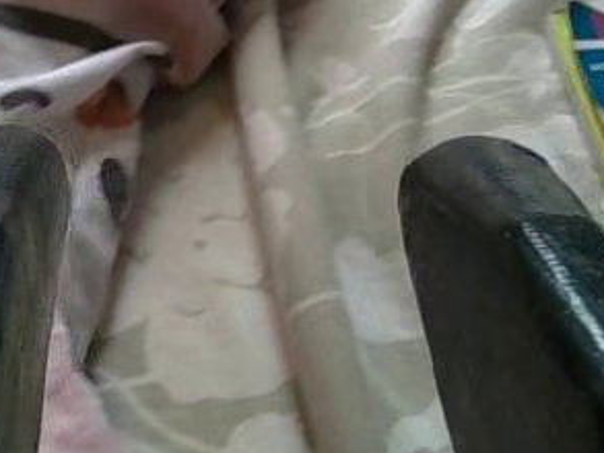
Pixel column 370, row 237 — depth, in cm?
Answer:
30.6
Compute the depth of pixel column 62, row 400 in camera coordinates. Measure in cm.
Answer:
22.5
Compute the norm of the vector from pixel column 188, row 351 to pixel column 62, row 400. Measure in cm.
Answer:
5.4
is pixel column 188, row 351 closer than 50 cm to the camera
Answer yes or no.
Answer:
yes
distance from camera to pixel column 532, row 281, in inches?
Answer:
2.9
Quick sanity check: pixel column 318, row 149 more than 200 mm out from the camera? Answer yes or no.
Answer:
yes
